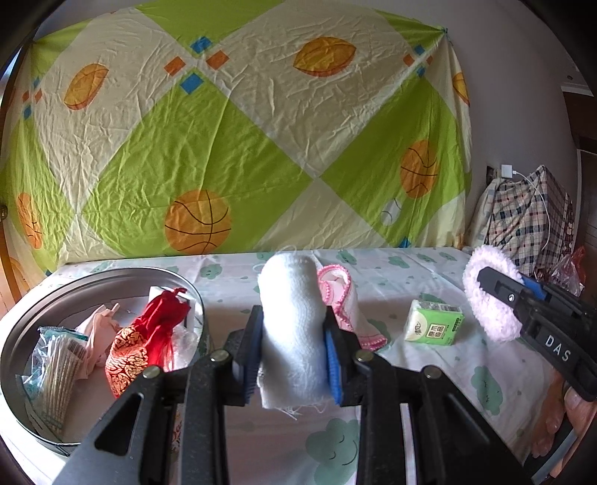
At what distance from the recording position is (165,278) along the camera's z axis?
254mm

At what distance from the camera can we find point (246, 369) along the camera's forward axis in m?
0.07

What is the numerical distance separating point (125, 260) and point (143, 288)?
0.842 ft

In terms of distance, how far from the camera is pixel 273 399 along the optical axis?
3.38 inches

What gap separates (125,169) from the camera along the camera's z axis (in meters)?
0.35

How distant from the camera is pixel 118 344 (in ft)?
0.47

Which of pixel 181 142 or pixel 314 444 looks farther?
pixel 181 142

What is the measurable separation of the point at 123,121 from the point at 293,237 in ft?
1.54

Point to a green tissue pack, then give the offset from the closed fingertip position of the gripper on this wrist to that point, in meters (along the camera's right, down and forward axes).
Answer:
[435, 323], offset (0.164, 0.043, 0.084)

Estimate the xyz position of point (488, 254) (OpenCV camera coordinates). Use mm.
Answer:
(165, 0, 139)

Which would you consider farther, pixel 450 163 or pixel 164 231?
pixel 450 163

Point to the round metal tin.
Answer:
[22, 325]

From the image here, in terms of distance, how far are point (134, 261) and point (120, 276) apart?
21.1cm

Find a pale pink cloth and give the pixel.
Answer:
[99, 332]

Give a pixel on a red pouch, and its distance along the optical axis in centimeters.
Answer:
(146,336), 15.6 centimeters

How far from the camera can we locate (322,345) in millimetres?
93

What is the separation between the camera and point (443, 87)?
41.3 centimetres

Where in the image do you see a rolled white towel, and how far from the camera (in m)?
[291, 317], 0.097 m

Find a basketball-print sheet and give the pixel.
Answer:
(243, 131)

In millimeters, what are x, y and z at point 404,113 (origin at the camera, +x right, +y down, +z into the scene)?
(278, -350, 434)

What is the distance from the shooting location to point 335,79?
0.38 m

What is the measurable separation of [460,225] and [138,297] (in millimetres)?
788

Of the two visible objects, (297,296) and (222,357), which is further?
(297,296)
